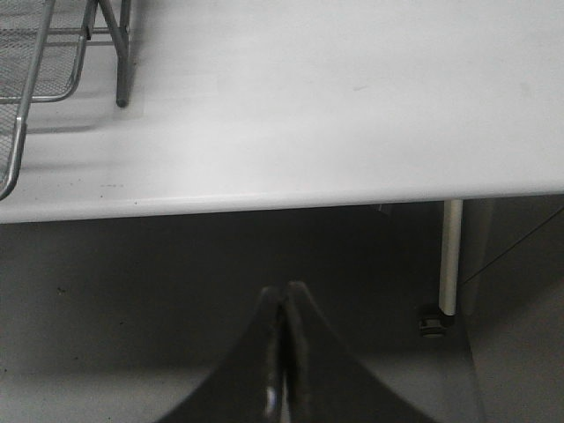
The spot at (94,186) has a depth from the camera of 41 centimeters.
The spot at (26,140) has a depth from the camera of 43 centimeters.
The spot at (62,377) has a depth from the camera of 102 centimeters.
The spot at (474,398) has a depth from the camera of 98 centimeters.
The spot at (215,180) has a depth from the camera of 41 centimeters.
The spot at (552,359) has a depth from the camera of 63 centimeters.
